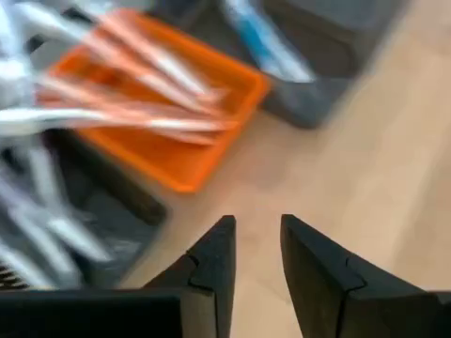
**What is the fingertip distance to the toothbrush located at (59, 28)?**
approx 0.234 meters

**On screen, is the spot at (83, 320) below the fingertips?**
yes

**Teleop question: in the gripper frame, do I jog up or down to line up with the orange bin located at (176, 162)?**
down

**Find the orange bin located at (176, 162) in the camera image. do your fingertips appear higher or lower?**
lower

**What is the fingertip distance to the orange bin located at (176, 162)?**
approx 0.166 meters

